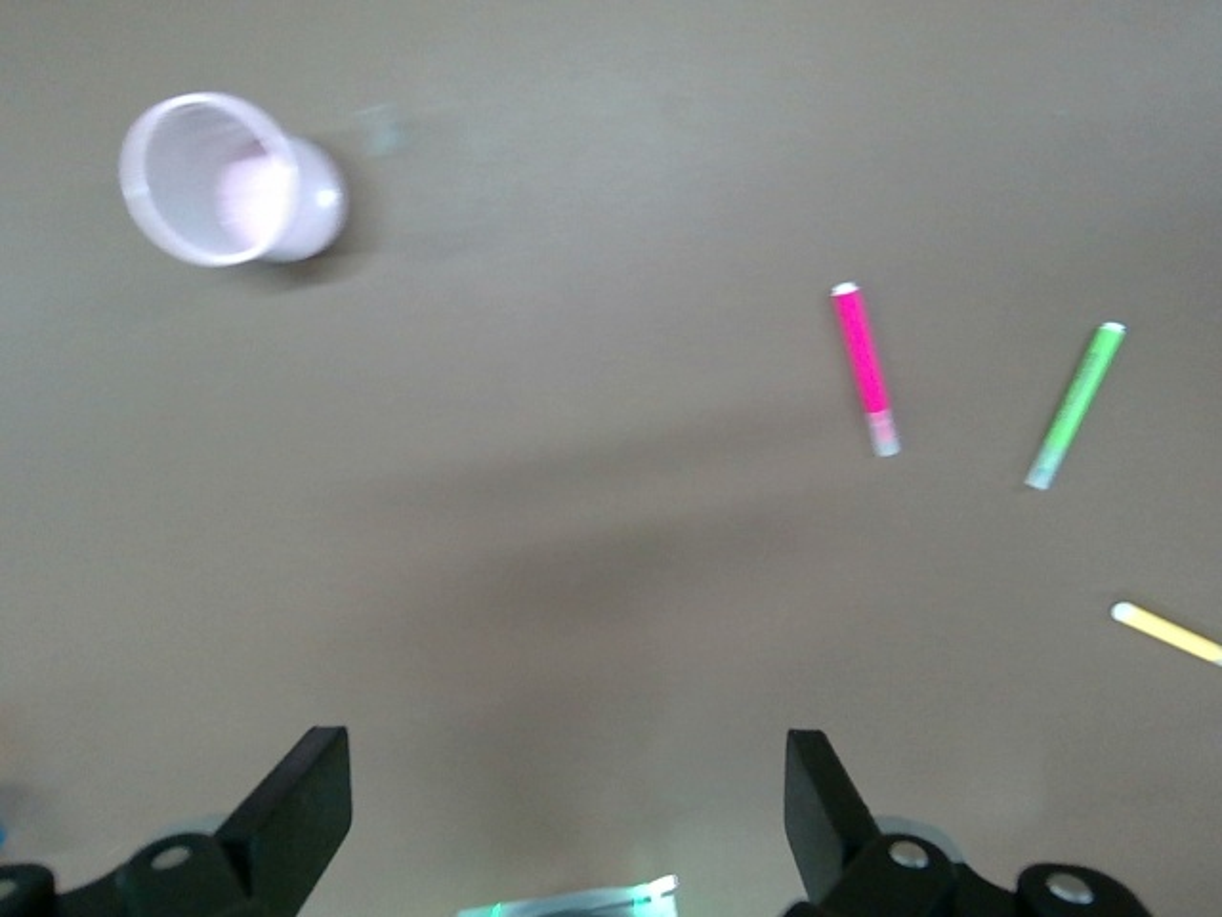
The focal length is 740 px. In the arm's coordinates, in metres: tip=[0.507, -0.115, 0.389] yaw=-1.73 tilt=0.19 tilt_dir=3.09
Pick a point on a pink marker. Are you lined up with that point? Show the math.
Pink marker: pixel (850, 304)
Going straight down, the gripper lands at: (590, 405)
Offset right in the image ≈ 0.187 m
Offset up in the image ≈ 0.070 m
Image right, in the arm's axes = (cos(yaw), sin(yaw)) = (cos(-1.73), sin(-1.73)) = (-0.159, -0.987)
Image up, in the arm's axes = (-sin(yaw), cos(yaw)) = (0.987, -0.159)
Move = offset right · image right + offset up · image up = 0.187 · (-0.159, -0.987) + 0.070 · (0.987, -0.159) = (0.039, -0.196) m
New position = tip + move = (0.507, -0.115) + (0.039, -0.196) = (0.546, -0.311) m
Distance to move = √(0.039² + (-0.196)²) = 0.200 m
Lined up (within 0.02 m)? 0.200 ≥ 0.02, so no
